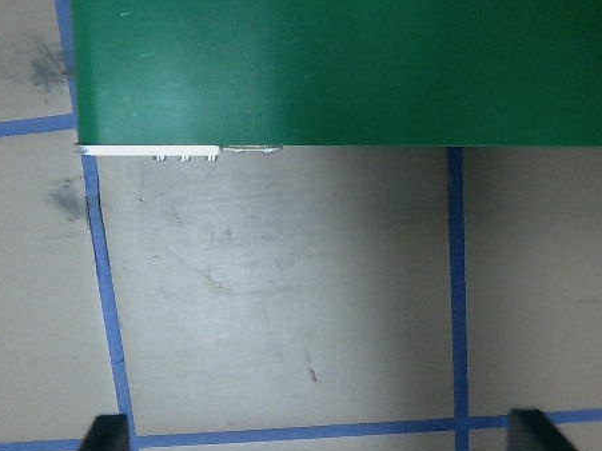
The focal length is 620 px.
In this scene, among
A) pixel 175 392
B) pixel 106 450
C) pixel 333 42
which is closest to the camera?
pixel 106 450

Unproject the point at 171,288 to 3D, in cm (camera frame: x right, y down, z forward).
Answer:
(-9.0, 4.4, 42.9)

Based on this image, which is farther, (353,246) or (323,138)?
(353,246)

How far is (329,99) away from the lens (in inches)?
12.78

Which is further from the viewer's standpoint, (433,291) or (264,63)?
(433,291)

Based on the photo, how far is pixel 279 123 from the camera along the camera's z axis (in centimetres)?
32.7

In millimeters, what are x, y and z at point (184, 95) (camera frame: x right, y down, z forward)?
(-62, -69, 324)

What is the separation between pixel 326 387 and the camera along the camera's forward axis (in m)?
0.45

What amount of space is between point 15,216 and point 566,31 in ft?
1.17

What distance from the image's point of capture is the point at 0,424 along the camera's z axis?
0.45m

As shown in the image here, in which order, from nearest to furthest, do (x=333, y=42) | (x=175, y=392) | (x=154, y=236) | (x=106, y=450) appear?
(x=106, y=450) → (x=333, y=42) → (x=154, y=236) → (x=175, y=392)

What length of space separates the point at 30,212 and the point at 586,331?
1.284 ft

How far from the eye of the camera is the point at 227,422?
1.488ft

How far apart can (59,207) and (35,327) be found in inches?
3.59

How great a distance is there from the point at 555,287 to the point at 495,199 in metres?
0.08

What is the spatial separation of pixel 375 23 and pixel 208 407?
0.29 meters

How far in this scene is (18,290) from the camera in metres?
0.43

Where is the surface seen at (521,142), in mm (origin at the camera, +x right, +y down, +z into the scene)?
(116, -44, 330)

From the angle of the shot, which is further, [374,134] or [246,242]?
[246,242]

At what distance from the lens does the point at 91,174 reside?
1.340 feet

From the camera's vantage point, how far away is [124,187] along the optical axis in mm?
411

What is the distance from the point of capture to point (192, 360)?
1.449 feet

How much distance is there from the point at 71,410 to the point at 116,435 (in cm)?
35.3
